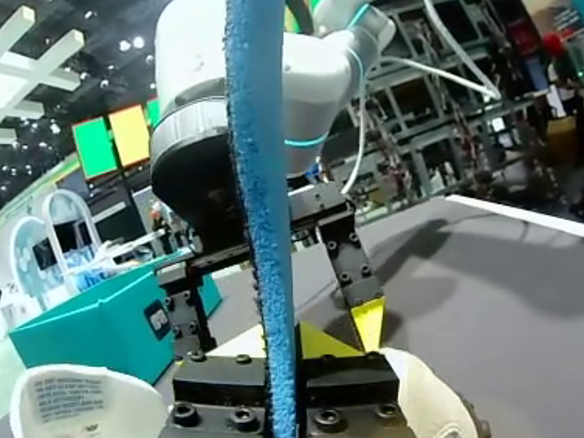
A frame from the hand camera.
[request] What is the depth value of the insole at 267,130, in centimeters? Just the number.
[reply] 5.5
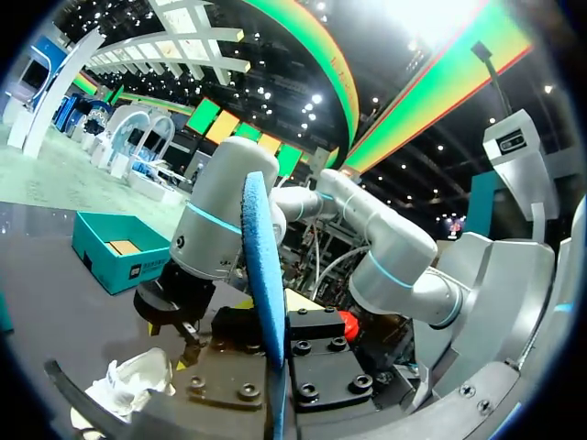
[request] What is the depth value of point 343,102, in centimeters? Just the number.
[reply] 402.3
